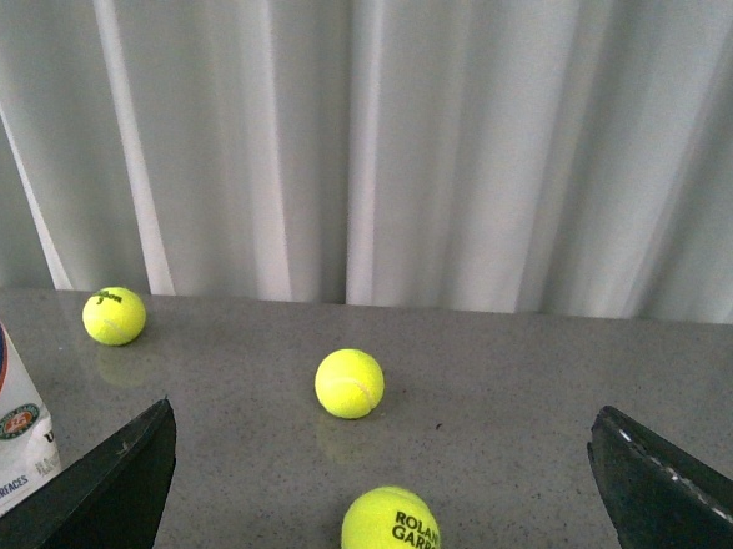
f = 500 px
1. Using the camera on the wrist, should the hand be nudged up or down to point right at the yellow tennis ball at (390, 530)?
down
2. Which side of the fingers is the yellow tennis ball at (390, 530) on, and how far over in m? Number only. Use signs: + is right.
+0.028
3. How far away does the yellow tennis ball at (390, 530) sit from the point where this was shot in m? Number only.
0.317
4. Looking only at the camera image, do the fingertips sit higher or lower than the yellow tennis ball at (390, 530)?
higher
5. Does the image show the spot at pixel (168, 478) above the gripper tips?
no
